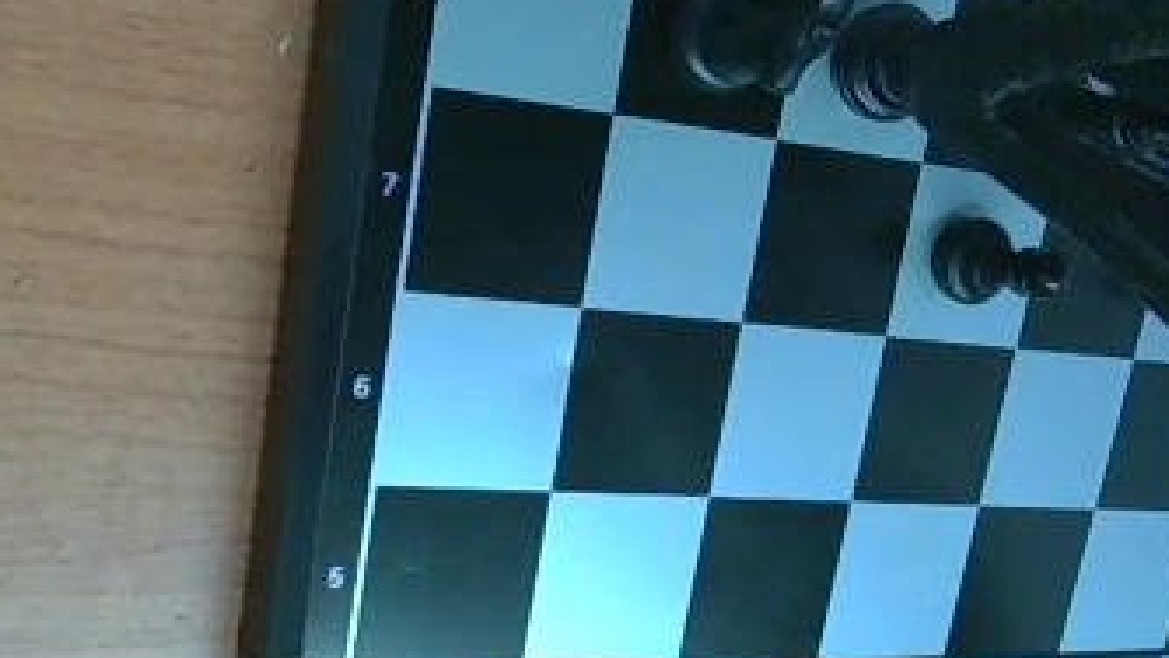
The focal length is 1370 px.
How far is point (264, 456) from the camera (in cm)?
22.8
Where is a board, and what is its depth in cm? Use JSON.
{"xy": [733, 600], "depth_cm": 25.2}
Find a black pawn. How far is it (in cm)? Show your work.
Location: (974, 257)
Edges: (932, 260), (1065, 260)
Span in pixels = 1065 - 932 = 133 px
True span ≈ 2.2 cm
Depth = focal length × true span / span in pixels = 1370 × 2.2 / 133 = 22.7 cm
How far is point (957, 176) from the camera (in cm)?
24.6
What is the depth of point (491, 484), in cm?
22.8
